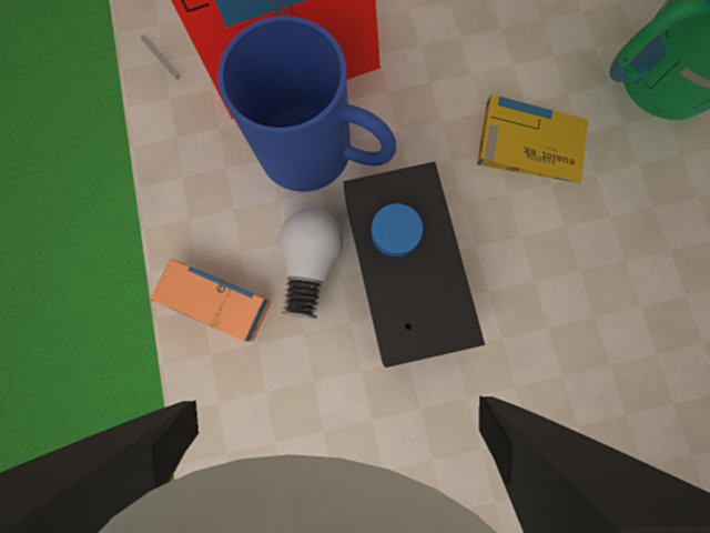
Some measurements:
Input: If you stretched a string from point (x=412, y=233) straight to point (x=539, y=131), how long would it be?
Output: 0.152 m
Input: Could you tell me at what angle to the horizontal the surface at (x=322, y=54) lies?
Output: 90 degrees
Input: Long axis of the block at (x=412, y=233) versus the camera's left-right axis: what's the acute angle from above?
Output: 77 degrees
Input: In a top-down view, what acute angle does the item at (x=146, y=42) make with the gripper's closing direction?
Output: 50 degrees
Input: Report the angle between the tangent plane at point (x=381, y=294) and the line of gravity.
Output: 90 degrees
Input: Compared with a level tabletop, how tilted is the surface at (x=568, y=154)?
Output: 8 degrees
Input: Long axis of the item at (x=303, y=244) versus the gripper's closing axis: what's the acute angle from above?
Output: 81 degrees
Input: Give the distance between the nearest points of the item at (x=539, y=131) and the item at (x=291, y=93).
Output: 0.075 m
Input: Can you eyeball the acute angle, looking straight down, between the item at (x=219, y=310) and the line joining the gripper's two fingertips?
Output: 24 degrees
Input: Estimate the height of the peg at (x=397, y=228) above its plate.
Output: 0.011 m
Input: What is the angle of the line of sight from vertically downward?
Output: 10 degrees
